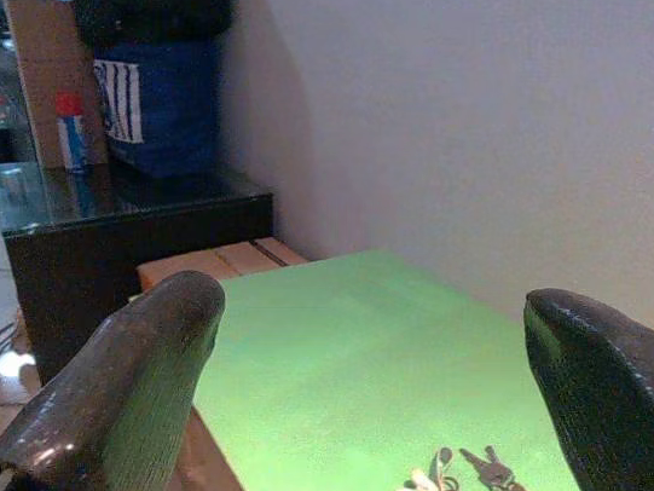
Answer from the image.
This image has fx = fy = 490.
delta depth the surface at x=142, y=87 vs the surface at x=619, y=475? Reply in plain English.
It's 39.1 inches deeper.
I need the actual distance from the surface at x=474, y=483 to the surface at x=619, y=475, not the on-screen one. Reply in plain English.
It comes to 16.0 inches.
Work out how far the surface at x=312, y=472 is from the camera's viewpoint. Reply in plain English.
Depth: 16.6 inches.
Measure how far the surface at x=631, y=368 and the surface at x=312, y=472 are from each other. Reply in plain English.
It's about 15.7 inches.
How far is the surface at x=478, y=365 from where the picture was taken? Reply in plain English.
Estimated at 22.9 inches.
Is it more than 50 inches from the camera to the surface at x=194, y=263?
no
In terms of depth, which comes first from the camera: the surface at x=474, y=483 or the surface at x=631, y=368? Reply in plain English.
The closer one is the surface at x=631, y=368.
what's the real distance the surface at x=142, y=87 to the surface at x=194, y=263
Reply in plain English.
~16.0 inches
